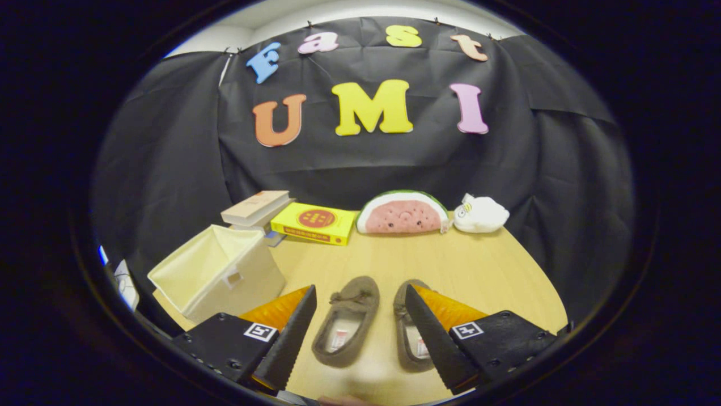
Question: Which is the more distant of the yellow box at (316,223) and the cream fabric storage box at (224,274)?
Answer: the yellow box

Question: Find out if the light wooden tabletop at (480,270) is farther than 6.8 in from the camera
Answer: yes

Question: The spot at (493,127) is how far from the camera?
Answer: 25.6 in

Question: Measure how far the light wooden tabletop at (480,270) and the cream fabric storage box at (224,274) are from each other.
Answer: 21.9 in

Question: Looking at this photo, what's the depth of the spot at (444,115)?
Answer: 27.1 in

Question: Judge whether the spot at (503,220) lies more than 10 in away from the camera.
Answer: yes

